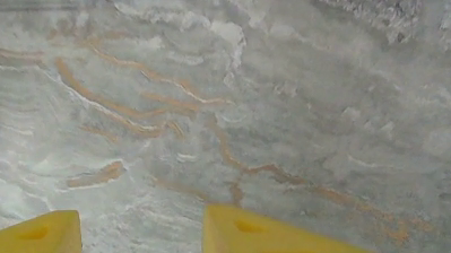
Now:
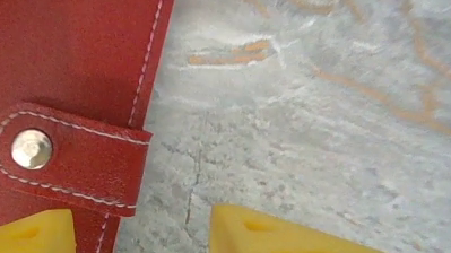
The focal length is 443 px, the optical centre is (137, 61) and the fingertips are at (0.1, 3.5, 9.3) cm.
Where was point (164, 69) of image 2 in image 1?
[52, 193]
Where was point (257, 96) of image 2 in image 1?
[117, 205]
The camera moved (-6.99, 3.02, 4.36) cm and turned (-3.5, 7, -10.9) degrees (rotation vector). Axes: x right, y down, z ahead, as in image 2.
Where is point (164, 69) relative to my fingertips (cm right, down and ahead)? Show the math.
Match in image 1: (52, 193)
Lens distortion: small
Corrected for the turn = (52, 193) rotated by (3.5, -7, 10.9) degrees = (-25, 144)
Disparity in x = -25 - 164 = -189 px
Pixels from centre = -25 - 137 = -162 px
Depth = (focal length * move right - pixels from centre * move ahead) / disparity = (443 * (-6.99) - (-162) * 4.36) / (-189) = (-3096.57 - (-706.32)) / (-189) = -2390.25 / (-189) = 12.6 cm
Right of the camera = (x - centre x) * depth / focal length = (164 - 137) * 12.6 / 443 = 0.8 cm
Down from the camera = (y - centre y) * depth / focal length = (69 - 61) * 12.6 / 443 = 0.2 cm
From the fingertips = (right, down, depth) - fingertips = (0.8, 0.2, 12.6) - (0.1, 3.5, 9.3) = (0.7, -3.3, 3.3) cm
Would closing now pinch that exact spot? no
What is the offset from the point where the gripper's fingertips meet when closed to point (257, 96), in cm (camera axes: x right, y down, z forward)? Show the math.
Match in image 1: (117, 205)
Lens distortion: small
Corrected for the turn = (117, 205) rotated by (3.5, -7, 10.9) degrees = (39, 166)
Disparity in x = 39 - 257 = -218 px
Pixels from centre = 39 - 137 = -98 px
Depth = (focal length * move right - pixels from centre * move ahead) / disparity = (443 * (-6.99) - (-98) * 4.36) / (-218) = (-3096.57 - (-427.28)) / (-218) = -2669.29 / (-218) = 12.2 cm
Right of the camera = (x - centre x) * depth / focal length = (257 - 137) * 12.2 / 443 = 3.3 cm
Down from the camera = (y - centre y) * depth / focal length = (96 - 61) * 12.2 / 443 = 1.0 cm
From the fingertips = (right, down, depth) - fingertips = (3.3, 1.0, 12.2) - (0.1, 3.5, 9.3) = (3.2, -2.5, 2.9) cm
Would closing now pinch that exact spot? no
